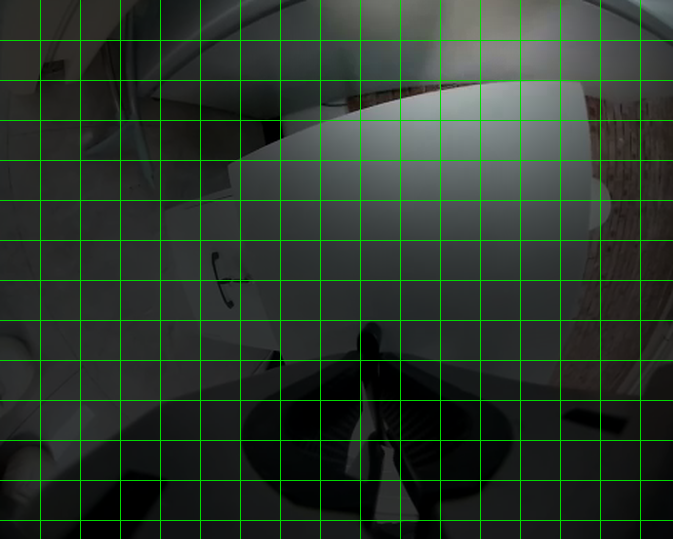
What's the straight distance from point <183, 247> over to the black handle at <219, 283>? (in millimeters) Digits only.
158
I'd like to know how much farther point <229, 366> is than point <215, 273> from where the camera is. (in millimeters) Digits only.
213
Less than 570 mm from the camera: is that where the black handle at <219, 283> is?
yep
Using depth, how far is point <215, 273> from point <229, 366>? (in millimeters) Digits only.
366
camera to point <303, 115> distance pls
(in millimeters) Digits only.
681
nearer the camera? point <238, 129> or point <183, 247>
point <183, 247>
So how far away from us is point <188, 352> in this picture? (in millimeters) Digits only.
465
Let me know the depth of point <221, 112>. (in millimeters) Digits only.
523
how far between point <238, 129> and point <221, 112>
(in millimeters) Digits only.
89
